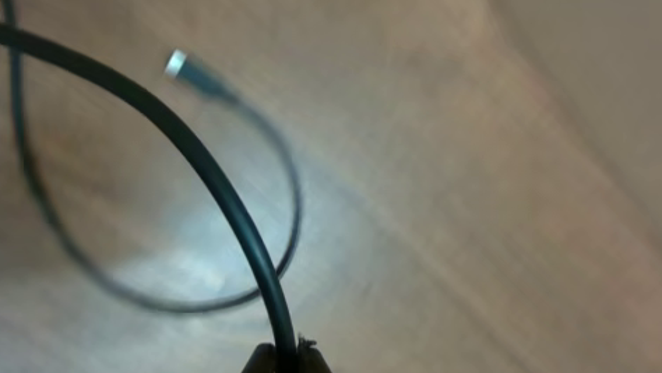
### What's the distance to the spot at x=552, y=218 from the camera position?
36.2 centimetres

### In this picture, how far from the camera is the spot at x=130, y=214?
23.4 centimetres

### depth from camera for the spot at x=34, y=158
21.4 centimetres

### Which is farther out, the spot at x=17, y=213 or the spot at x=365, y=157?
the spot at x=365, y=157

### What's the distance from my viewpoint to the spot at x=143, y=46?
23.4 centimetres

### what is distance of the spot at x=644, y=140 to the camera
34.1 centimetres

